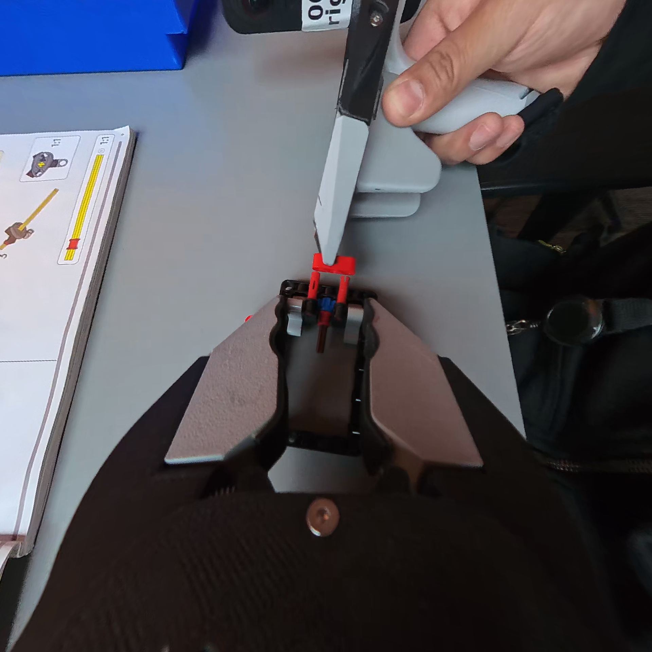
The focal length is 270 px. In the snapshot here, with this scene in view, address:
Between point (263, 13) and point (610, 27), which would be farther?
point (263, 13)

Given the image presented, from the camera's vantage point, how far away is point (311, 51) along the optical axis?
0.237 meters

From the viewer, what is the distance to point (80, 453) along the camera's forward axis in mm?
145

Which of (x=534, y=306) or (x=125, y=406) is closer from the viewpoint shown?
(x=125, y=406)

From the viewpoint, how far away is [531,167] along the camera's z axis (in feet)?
0.781

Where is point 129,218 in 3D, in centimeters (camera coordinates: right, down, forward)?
(-13.7, -7.5, 19.1)

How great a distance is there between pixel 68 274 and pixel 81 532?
18.2 centimetres

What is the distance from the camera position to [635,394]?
5.65 inches

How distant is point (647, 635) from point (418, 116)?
25.4cm

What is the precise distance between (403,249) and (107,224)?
19.8cm

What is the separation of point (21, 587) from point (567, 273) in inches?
16.42

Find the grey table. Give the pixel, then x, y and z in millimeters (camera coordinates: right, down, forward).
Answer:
(211, 176), at (-83, -109, 199)

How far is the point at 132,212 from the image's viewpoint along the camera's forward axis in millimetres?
193

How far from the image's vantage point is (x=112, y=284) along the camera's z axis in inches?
6.94

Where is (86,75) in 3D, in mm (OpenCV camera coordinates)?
(-208, -218, 238)

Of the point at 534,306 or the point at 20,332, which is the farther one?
the point at 534,306

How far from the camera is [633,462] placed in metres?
0.140

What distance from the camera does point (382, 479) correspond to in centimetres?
5.9
